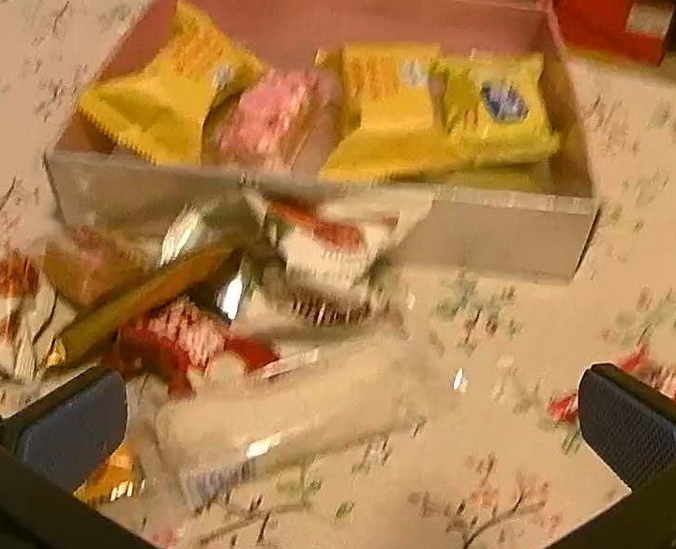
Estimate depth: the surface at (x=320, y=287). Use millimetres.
253
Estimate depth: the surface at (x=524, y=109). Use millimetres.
355
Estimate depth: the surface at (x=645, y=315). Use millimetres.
304
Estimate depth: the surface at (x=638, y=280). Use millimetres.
318
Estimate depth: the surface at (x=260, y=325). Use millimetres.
267
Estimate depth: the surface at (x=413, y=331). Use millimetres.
296
